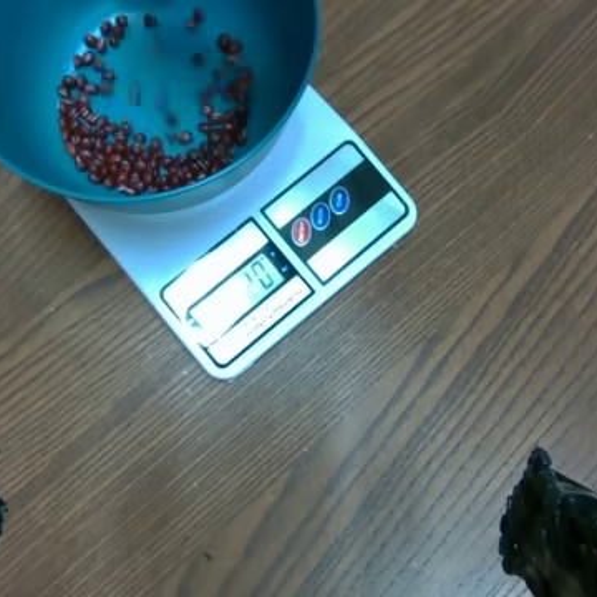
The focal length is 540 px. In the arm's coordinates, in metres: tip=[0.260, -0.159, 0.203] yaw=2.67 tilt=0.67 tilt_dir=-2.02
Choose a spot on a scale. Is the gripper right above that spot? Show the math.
Scale: pixel (236, 262)
Where the gripper would land: (267, 439)
Offset right in the image ≈ -0.017 m
Offset up in the image ≈ 0.096 m
Image right, in the arm's axes = (cos(yaw), sin(yaw)) = (cos(2.67), sin(2.67)) = (-0.891, 0.454)
Image up, in the arm's axes = (-sin(yaw), cos(yaw)) = (-0.454, -0.891)
Move = offset right × image right + offset up × image up = -0.017 × (-0.891, 0.454) + 0.096 × (-0.454, -0.891) = (-0.028, -0.093) m
Target = tip + move = (0.260, -0.159) + (-0.028, -0.093) = (0.232, -0.252) m
Length of the move = √((-0.028)² + (-0.093)²) = 0.097 m
Lined up (within 0.02 m)? 0.097 ≥ 0.02, so no
